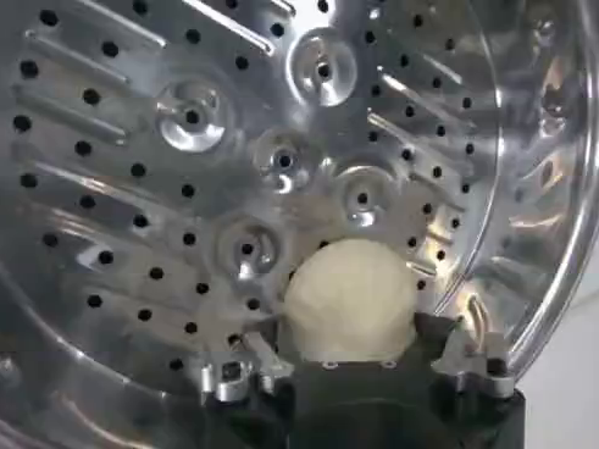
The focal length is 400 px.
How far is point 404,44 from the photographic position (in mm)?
219

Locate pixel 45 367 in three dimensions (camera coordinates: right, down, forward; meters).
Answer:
(-0.113, 0.064, 0.184)

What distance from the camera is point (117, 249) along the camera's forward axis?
0.673 ft

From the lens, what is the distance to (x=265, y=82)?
205mm

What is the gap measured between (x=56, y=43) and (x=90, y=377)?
0.506ft

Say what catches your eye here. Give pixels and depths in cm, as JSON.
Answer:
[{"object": "perforated tray", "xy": [183, 183], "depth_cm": 20.6}]

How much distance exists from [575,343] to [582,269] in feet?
1.055

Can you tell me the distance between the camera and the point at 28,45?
176 mm

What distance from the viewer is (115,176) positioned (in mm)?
197

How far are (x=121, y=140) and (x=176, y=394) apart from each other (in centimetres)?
13.6

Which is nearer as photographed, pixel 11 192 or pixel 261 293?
pixel 11 192

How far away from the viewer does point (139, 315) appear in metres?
0.215

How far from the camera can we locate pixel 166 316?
0.218 metres

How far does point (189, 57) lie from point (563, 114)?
0.623 feet

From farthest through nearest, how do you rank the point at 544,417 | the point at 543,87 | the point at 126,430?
the point at 544,417, the point at 543,87, the point at 126,430

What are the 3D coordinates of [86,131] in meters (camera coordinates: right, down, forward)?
(-0.098, -0.043, 0.190)

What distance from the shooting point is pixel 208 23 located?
19.3 centimetres

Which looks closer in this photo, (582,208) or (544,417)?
(582,208)
